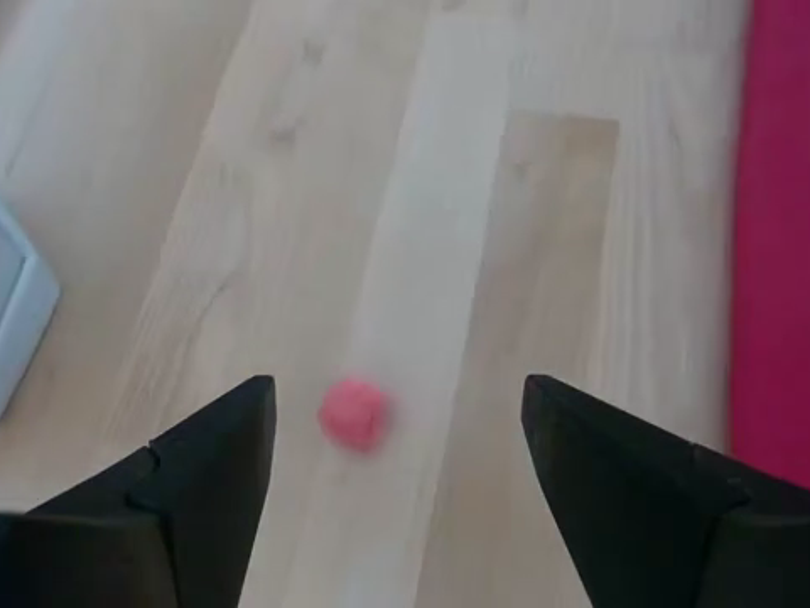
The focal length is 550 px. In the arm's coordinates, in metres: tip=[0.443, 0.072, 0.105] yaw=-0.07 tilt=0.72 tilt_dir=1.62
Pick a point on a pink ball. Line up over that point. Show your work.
Pink ball: at (355, 412)
Where the gripper would land: (410, 457)
Offset right in the picture ≈ -0.019 m
Offset up in the picture ≈ 0.014 m
Picture right, in the arm's axes = (cos(yaw), sin(yaw)) = (cos(-0.07), sin(-0.07)) = (0.998, -0.070)
Picture up, in the arm's axes = (-sin(yaw), cos(yaw)) = (0.070, 0.998)
Move = offset right × picture right + offset up × picture up = -0.019 × (0.998, -0.070) + 0.014 × (0.070, 0.998) = (-0.018, 0.015) m
Target = tip + move = (0.443, 0.072) + (-0.018, 0.015) = (0.425, 0.087) m
Length of the move = √((-0.018)² + 0.015²) = 0.023 m
Lined up before moving (within 0.02 m)? 0.023 ≥ 0.02, so no
